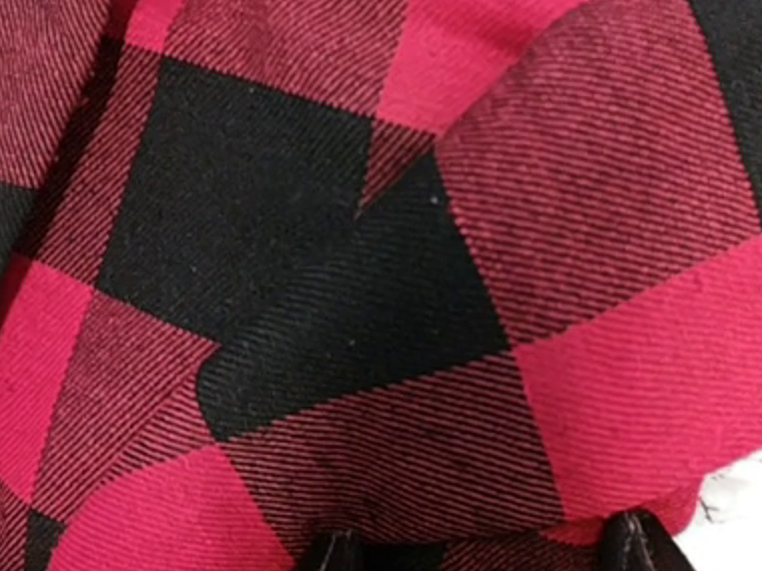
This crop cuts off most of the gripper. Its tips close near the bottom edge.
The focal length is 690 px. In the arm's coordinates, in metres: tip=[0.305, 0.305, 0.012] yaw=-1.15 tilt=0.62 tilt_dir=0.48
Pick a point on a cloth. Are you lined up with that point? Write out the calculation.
Cloth: at (498, 9)
Going straight down, the gripper lands at: (474, 562)
Offset right in the picture ≈ 0.004 m
Offset up in the picture ≈ 0.083 m
Picture right, in the arm's axes = (cos(yaw), sin(yaw)) = (cos(-1.15), sin(-1.15)) = (0.408, -0.913)
Picture up, in the arm's axes = (-sin(yaw), cos(yaw)) = (0.913, 0.408)
Move = offset right × picture right + offset up × picture up = 0.004 × (0.408, -0.913) + 0.083 × (0.913, 0.408) = (0.077, 0.030) m
New position = tip + move = (0.305, 0.305) + (0.077, 0.030) = (0.382, 0.335) m
Length of the move = √(0.077² + 0.030²) = 0.083 m
Lined up (within 0.02 m)? 0.083 ≥ 0.02, so no
